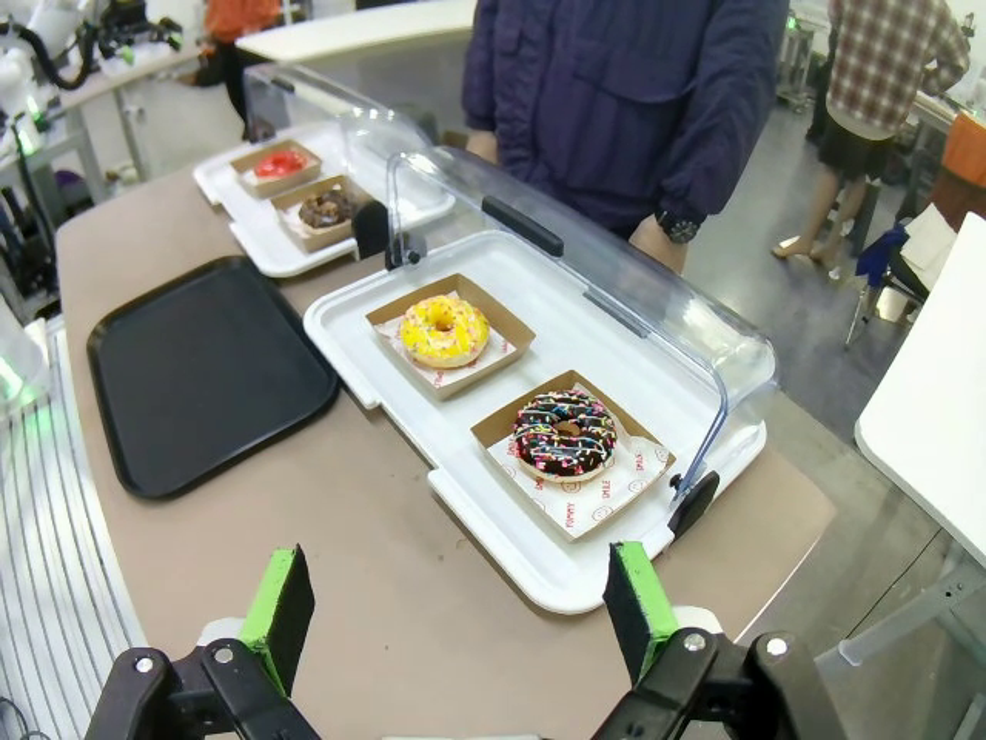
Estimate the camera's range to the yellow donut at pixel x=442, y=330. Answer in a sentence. Seen from the camera, the yellow donut at pixel x=442, y=330 lies at a depth of 59.5 centimetres.
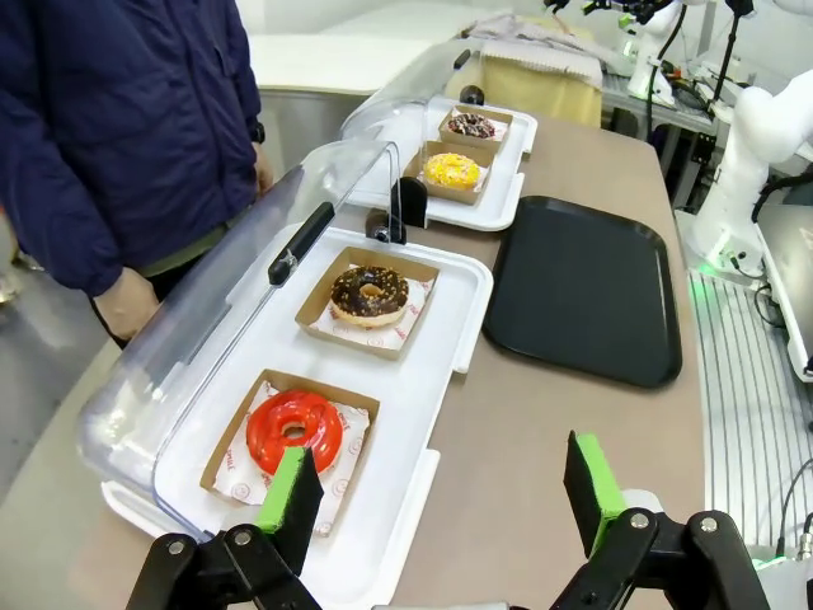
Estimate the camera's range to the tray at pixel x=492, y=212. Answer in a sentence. Seen from the camera, the tray at pixel x=492, y=212 lies at a depth of 70.4 centimetres.
